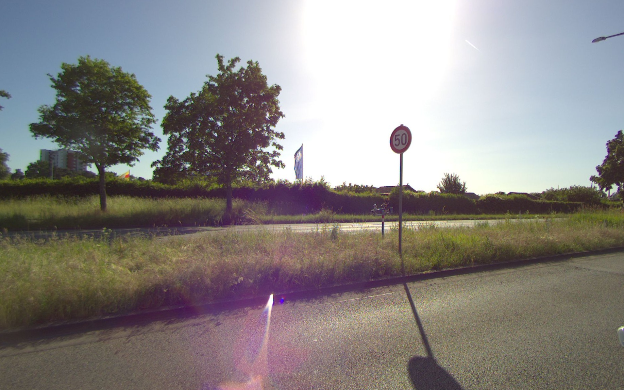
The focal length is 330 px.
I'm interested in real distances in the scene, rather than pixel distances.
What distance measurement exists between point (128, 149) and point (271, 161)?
11038 mm

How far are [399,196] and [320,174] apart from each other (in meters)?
9.94

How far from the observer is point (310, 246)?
7279 millimetres

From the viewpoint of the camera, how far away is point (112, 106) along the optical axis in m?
22.7

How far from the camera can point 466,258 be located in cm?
761

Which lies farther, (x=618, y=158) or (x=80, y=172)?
(x=618, y=158)

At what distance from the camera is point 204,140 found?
28.5m

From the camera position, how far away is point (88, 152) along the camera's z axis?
2306 centimetres

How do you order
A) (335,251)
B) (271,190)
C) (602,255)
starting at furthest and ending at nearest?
(271,190) > (602,255) > (335,251)

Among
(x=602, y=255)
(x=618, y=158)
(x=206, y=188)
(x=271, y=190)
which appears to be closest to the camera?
(x=602, y=255)

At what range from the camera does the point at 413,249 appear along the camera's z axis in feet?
25.4

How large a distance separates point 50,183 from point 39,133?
14.3m

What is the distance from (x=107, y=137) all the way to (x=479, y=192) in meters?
44.5

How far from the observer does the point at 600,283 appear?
598 cm

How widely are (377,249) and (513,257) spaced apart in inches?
153

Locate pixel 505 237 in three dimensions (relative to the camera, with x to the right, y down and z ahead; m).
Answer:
(5.17, 1.10, 8.97)

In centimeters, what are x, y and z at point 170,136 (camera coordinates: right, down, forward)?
(-1120, -445, 2649)

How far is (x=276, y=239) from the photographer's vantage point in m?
7.66

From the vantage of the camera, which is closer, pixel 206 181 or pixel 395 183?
pixel 206 181

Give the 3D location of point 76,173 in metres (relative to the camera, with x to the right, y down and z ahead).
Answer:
(-23.38, -2.07, 33.12)

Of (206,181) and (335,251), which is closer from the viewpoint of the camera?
(335,251)

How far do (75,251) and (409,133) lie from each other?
22.2 ft

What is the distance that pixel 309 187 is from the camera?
107 ft
